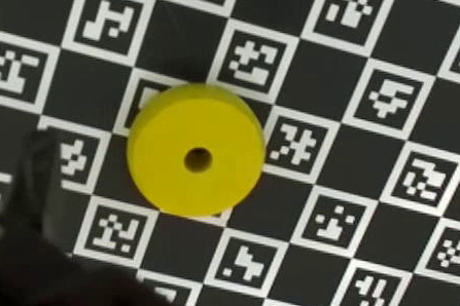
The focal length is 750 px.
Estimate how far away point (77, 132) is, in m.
0.208
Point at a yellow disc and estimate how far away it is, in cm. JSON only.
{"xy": [196, 150], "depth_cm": 20.9}
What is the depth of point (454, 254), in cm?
22.7
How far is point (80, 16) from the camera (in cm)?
19.7
